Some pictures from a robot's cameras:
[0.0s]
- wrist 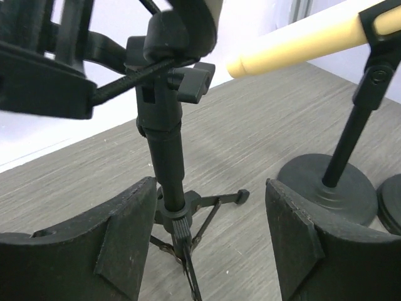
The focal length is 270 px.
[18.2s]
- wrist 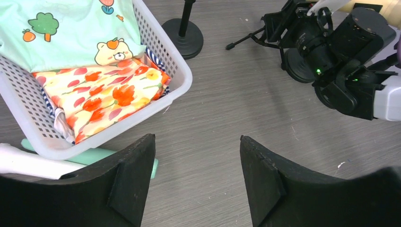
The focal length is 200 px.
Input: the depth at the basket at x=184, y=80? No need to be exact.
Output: 0.36 m, roughly.
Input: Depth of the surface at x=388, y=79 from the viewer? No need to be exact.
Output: About 0.30 m.
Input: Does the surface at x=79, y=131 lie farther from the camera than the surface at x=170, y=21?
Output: no
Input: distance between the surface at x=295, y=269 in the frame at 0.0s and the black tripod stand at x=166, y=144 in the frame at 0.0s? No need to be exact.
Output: About 0.09 m apart.
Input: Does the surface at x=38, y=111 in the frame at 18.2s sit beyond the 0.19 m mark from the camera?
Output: yes
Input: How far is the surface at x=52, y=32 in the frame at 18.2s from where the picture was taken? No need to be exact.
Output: Roughly 0.38 m.
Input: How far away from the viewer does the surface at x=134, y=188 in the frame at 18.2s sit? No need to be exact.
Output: Looks like 0.10 m.
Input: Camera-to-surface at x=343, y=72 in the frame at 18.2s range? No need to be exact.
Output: Maybe 0.32 m.
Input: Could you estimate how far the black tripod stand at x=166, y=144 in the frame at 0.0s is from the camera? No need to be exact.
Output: It's about 0.15 m away.
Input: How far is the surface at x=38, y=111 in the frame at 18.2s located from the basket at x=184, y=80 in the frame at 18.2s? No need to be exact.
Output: Close to 0.24 m.
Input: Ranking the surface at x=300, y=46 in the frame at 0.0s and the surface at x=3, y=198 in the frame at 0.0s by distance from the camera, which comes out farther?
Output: The surface at x=3, y=198 in the frame at 0.0s is further.
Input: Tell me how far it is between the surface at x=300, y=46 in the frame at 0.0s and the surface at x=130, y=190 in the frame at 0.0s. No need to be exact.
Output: About 0.17 m.
